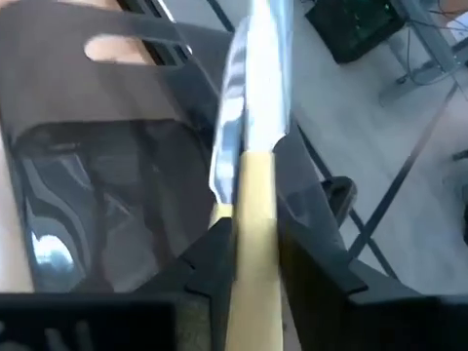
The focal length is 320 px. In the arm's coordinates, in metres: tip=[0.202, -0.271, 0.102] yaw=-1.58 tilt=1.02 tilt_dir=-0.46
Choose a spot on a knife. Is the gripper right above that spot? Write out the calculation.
Knife: at (253, 146)
Spot straight below the gripper: (145, 280)
Offset right in the picture ≈ -0.013 m, after correcting for the viewing angle (in raw pixels, the point is right of the landing spot)
Offset up in the picture ≈ 0.022 m
Picture right, in the arm's axes = (cos(yaw), sin(yaw)) = (cos(-1.58), sin(-1.58)) = (-0.009, -1.000)
Picture up, in the arm's axes = (-sin(yaw), cos(yaw)) = (1.000, -0.009)
Move = offset right * picture right + offset up * picture up = -0.013 * (-0.009, -1.000) + 0.022 * (1.000, -0.009) = (0.022, 0.013) m
Target = tip + move = (0.202, -0.271) + (0.022, 0.013) = (0.224, -0.258) m
Length of the move = sqrt(0.022^2 + 0.013^2) = 0.026 m
Lined up (within 0.02 m)? 0.026 >= 0.02, so no
